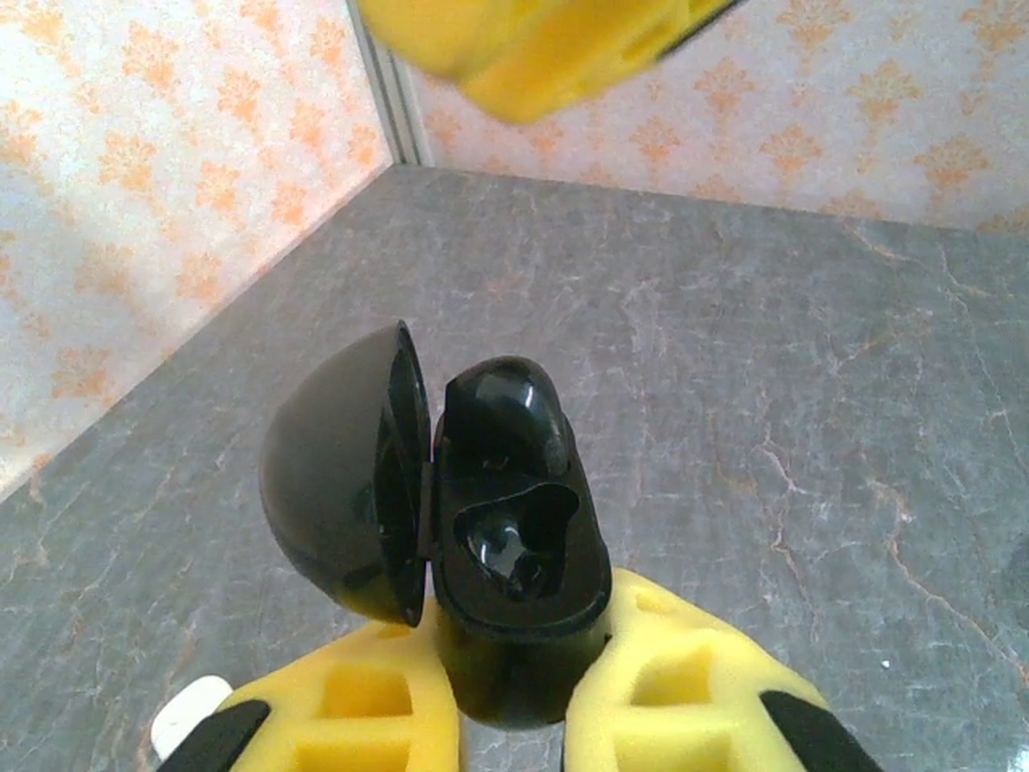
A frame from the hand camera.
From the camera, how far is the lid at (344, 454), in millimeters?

68 millimeters

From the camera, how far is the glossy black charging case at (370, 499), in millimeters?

63 millimeters

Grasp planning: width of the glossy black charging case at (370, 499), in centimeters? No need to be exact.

5 centimeters

